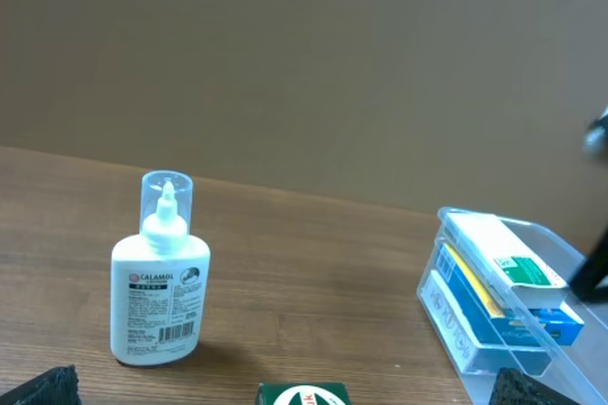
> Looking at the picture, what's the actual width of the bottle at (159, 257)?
6.0cm.
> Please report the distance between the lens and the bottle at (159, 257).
26.3cm.
